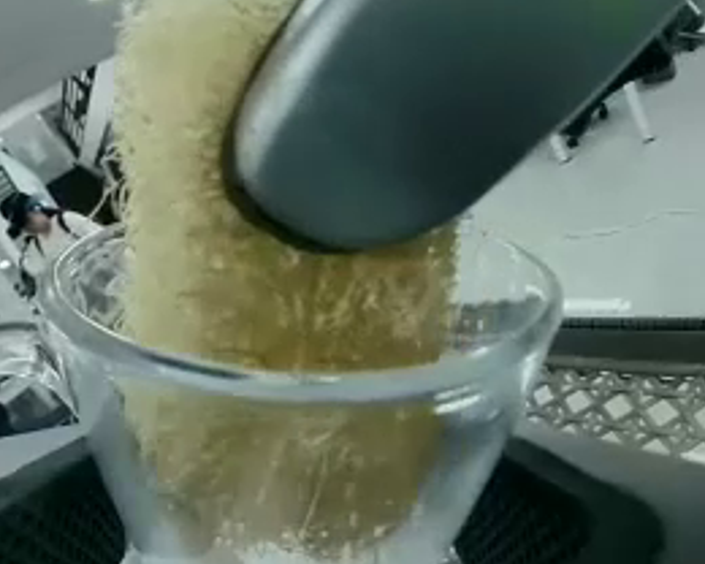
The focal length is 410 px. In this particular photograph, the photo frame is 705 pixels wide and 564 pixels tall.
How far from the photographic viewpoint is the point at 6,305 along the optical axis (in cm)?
251.2

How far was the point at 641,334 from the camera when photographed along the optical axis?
39.6 centimetres

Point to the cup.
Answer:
(302,465)

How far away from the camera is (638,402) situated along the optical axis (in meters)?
0.353

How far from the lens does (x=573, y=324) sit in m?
0.463

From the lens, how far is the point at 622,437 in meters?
0.338

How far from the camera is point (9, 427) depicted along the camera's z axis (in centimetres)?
172.9

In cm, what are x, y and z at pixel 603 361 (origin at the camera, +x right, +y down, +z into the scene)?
(26.3, 8.8, 40.8)

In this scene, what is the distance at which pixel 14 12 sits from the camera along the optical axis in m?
1.825

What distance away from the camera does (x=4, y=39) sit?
198.5cm

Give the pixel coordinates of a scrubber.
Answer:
(212, 210)
